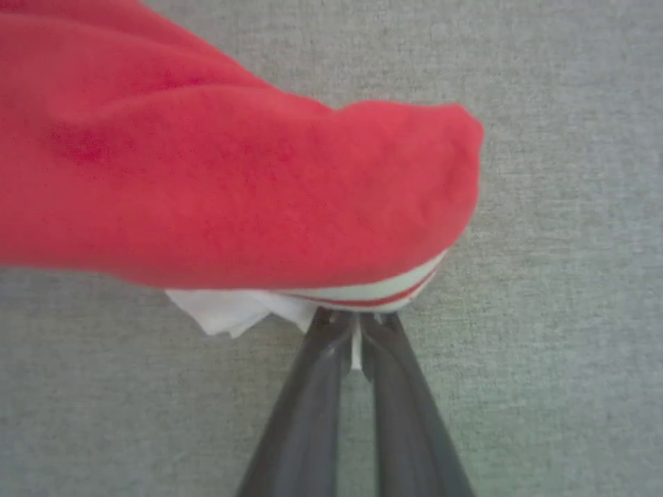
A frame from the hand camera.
**Quick one: depth of the surface at (x=556, y=217)?
A: 2.3 centimetres B: 6.3 centimetres C: 10.2 centimetres D: 3.8 centimetres**
C: 10.2 centimetres

**At what distance from the camera does the surface at (x=450, y=96) appear?
A: 10.4 centimetres B: 6.9 centimetres C: 4.6 centimetres D: 3.0 centimetres**
A: 10.4 centimetres

**The surface at (x=657, y=264) is how far from the camera?
A: 10.2 centimetres B: 14.8 centimetres C: 31.6 centimetres D: 21.6 centimetres**
A: 10.2 centimetres

**Estimate the real-world distance between the surface at (x=556, y=217) and the surface at (x=615, y=158).
A: 28.7 centimetres B: 13.4 centimetres C: 2.9 centimetres D: 6.3 centimetres**
C: 2.9 centimetres

